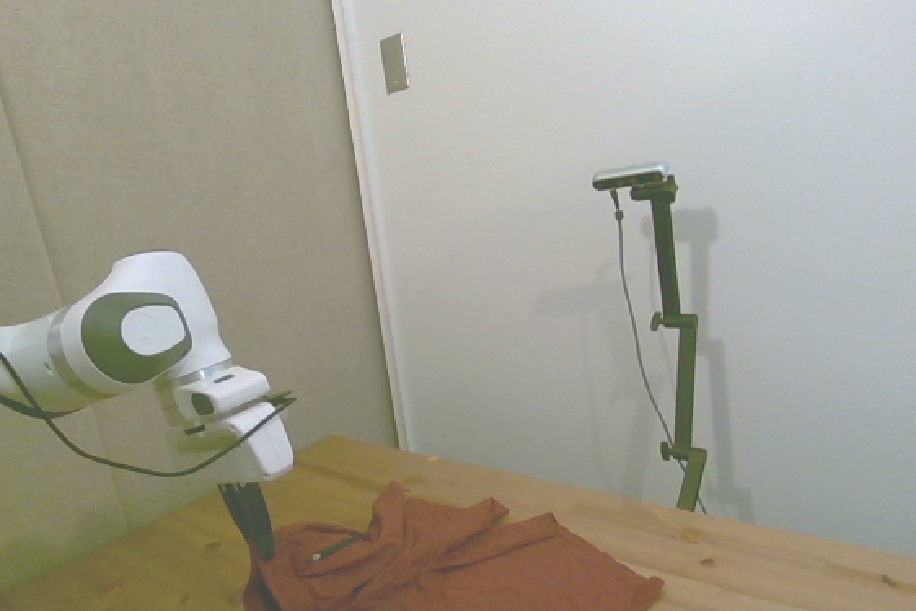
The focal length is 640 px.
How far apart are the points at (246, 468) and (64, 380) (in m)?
0.184
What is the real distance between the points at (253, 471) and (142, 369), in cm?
14.6
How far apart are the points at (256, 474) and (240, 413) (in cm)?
6.5
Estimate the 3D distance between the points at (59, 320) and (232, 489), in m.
0.246
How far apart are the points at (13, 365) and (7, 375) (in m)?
0.011
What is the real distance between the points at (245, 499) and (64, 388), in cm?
21.0
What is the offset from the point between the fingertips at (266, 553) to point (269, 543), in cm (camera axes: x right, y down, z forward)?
0.5, -1.3, -0.7
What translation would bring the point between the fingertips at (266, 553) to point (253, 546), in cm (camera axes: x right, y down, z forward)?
-1.2, -1.0, -0.8
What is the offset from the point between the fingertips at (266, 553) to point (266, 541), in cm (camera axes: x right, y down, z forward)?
0.3, -1.6, -1.0
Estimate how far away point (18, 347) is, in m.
0.587
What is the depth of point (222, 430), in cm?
65.0
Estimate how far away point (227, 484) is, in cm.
69.7
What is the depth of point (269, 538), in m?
0.709
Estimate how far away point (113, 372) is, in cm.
55.7
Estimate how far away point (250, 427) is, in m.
0.617
